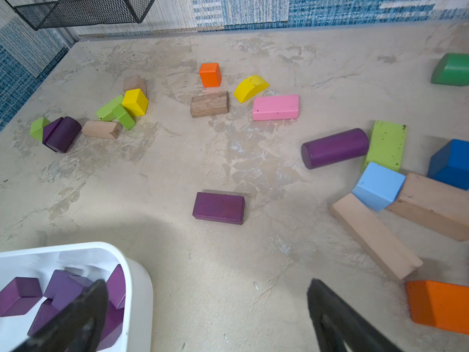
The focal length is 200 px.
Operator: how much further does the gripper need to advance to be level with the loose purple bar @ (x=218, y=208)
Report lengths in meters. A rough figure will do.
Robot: 0.14
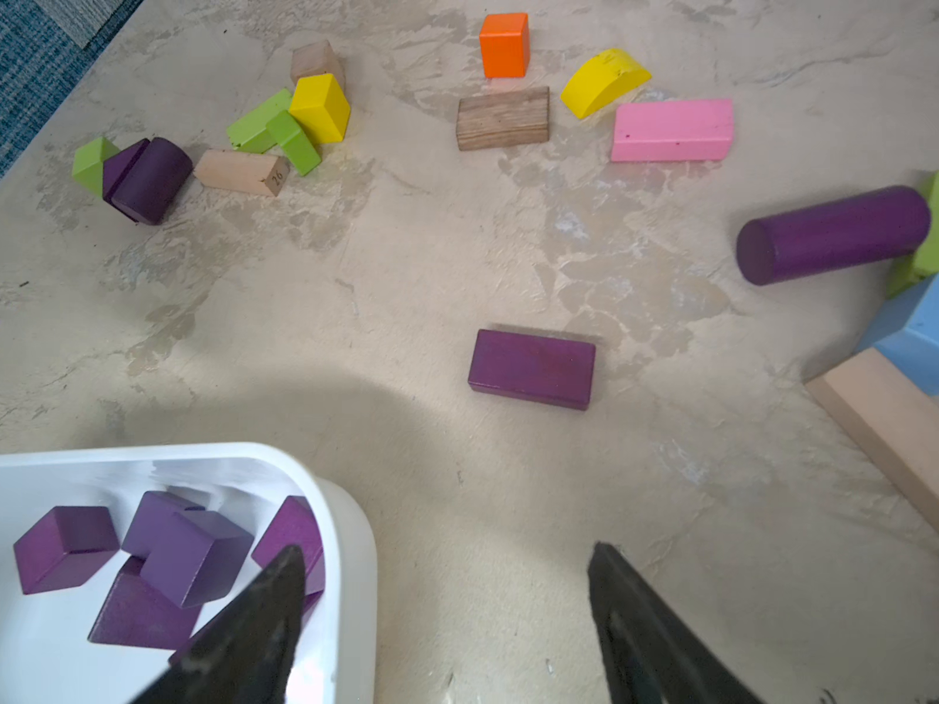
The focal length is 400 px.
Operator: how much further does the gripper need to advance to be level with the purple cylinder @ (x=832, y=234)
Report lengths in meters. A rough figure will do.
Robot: 0.11
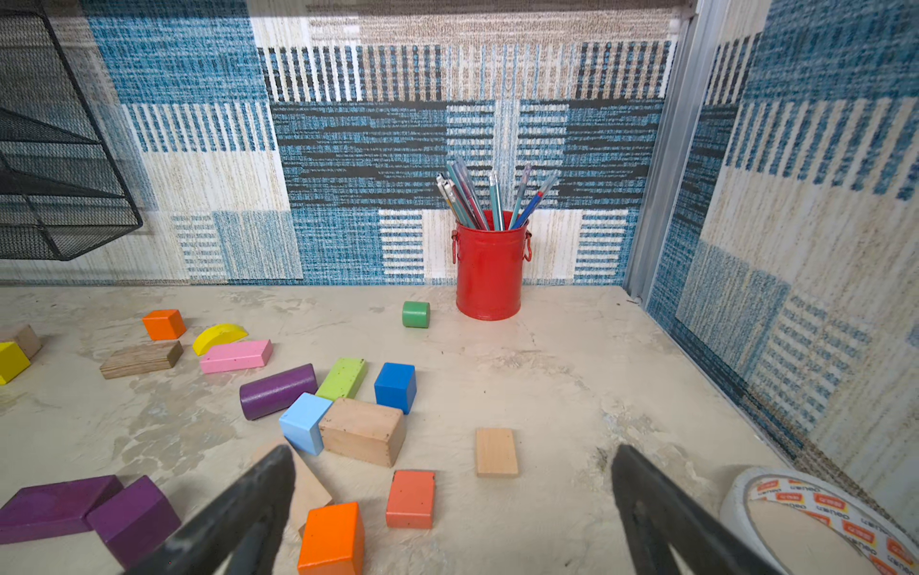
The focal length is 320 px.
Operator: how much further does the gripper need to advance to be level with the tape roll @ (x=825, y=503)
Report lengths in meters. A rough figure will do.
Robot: 0.07
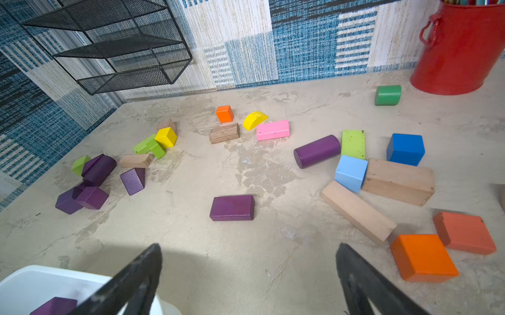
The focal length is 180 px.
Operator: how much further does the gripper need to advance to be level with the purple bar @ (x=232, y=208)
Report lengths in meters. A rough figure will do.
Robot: 0.12
